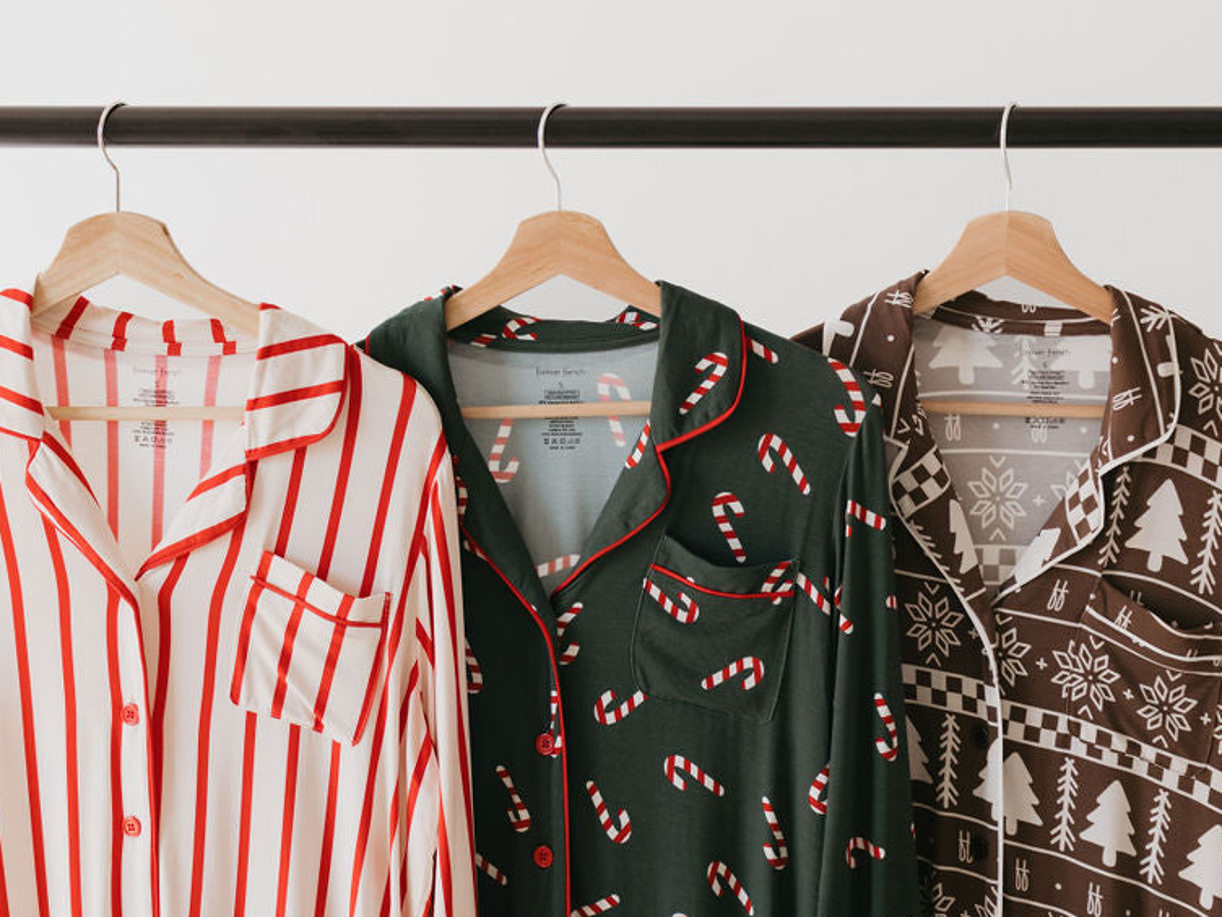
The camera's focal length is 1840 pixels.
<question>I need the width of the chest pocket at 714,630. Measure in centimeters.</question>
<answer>I'd put it at 11.8 cm.</answer>
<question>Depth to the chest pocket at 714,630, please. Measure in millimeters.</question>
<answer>Close to 1207 mm.</answer>
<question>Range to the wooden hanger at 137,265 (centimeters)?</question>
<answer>That's 122.9 cm.</answer>
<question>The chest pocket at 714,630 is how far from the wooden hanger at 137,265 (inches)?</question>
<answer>approx 17.9 in</answer>
